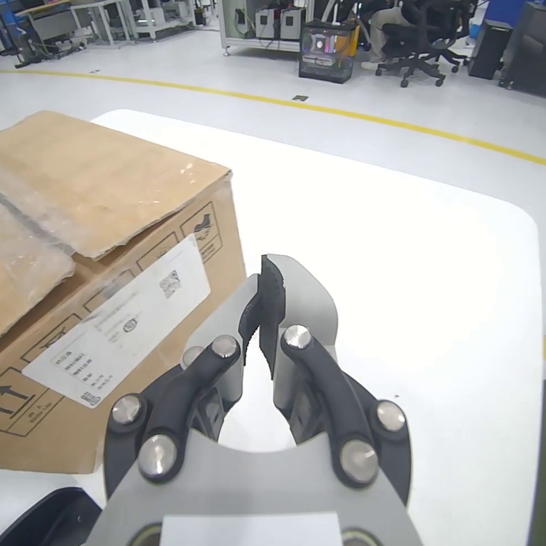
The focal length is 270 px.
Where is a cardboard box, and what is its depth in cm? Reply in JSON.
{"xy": [115, 199], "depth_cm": 18.7}
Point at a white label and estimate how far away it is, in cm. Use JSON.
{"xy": [88, 362], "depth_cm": 17.1}
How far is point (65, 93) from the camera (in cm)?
267.9
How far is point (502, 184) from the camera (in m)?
1.415
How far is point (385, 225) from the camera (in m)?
0.390
